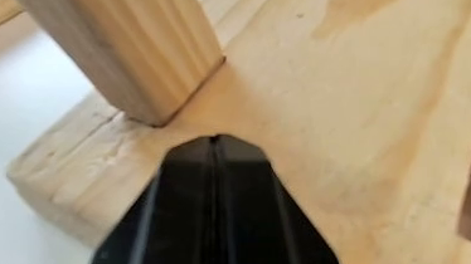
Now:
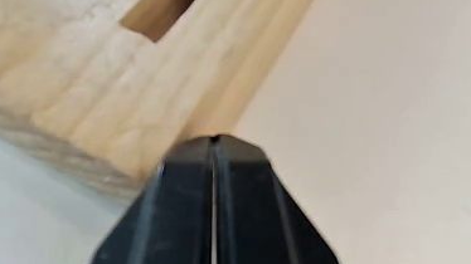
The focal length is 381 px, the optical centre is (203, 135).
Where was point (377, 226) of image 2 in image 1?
out of view
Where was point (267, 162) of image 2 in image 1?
on the gripper
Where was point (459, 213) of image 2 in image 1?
out of view
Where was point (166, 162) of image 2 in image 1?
on the gripper
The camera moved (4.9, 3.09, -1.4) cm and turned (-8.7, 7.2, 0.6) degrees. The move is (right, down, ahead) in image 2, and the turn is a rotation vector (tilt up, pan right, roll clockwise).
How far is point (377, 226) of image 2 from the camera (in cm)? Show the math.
Match in image 1: out of view, so can't triangulate
Estimated depth ≈ 9.7 cm
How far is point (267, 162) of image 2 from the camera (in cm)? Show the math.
Match in image 1: it moves with the camera, so can't triangulate
Estimated depth ≈ 7.9 cm
